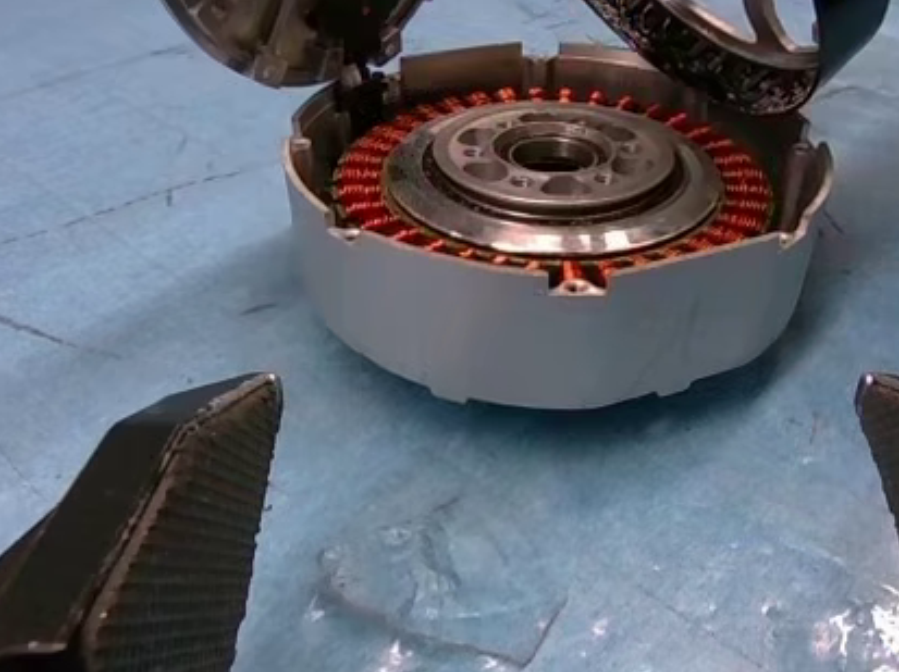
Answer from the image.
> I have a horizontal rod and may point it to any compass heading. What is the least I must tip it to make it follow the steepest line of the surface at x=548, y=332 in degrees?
about 85 degrees
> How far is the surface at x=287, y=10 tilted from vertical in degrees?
about 2 degrees
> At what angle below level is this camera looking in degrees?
about 39 degrees
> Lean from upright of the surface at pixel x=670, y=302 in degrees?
about 7 degrees
